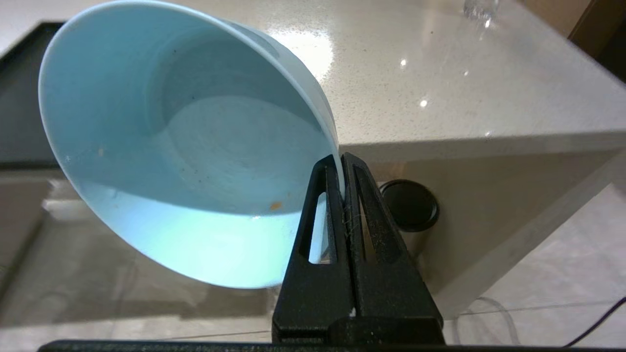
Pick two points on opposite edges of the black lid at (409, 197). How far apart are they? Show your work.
Real size ≈ 18.7 cm
Edges: (400, 179), (425, 230)
Apparent size = √((425 − 400)² + (230 − 179)²) = 57 px
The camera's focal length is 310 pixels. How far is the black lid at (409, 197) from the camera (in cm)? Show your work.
Distance from the camera = focal length × real size / apparent size = 310 × 18.7 / 57 = 101.7 cm
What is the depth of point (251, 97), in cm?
16.2
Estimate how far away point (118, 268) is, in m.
1.165
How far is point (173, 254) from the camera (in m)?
0.161
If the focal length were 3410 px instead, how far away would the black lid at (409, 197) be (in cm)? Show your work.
Distance from the camera = focal length × real size / apparent size = 3410 × 18.7 / 57 = 1118.7 cm
